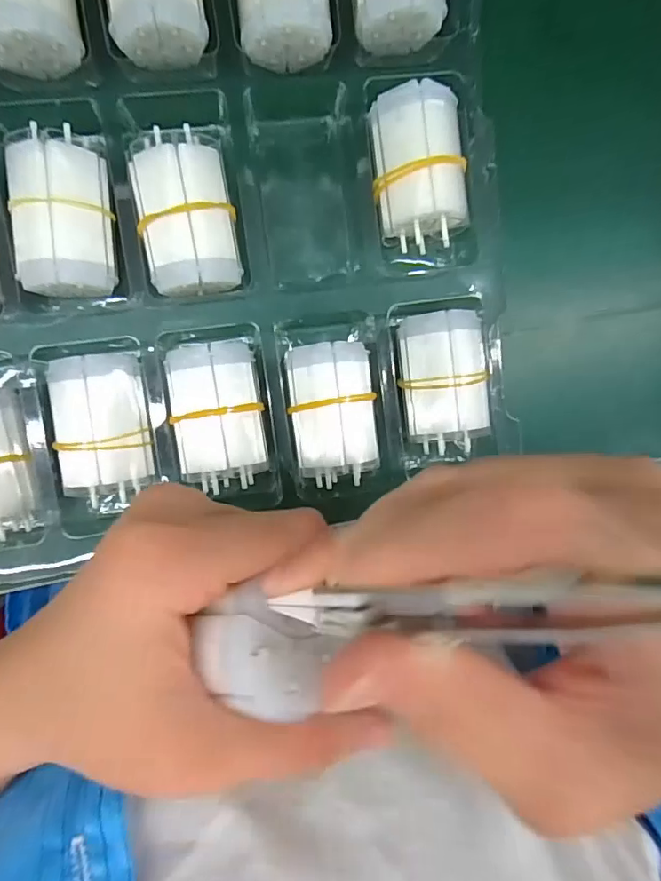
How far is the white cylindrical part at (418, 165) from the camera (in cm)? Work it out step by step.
Edge pixels: (413, 79), (424, 253)
Physical size ≈ 8.1 cm
Size in the image = √((424 − 413)² + (253 − 79)²) = 174 px
Focal length ≈ 520 px
Distance from the camera = focal length × physical size ÷ size in the image = 520 × 8.1 ÷ 174 = 24.2 cm
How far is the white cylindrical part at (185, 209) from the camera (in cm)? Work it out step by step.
Edge pixels: (156, 126), (182, 295)
Physical size ≈ 7.6 cm
Size in the image = √((182 − 156)² + (295 − 126)²) = 171 px
Distance from the camera = focal length × physical size ÷ size in the image = 520 × 7.6 ÷ 171 = 23.1 cm
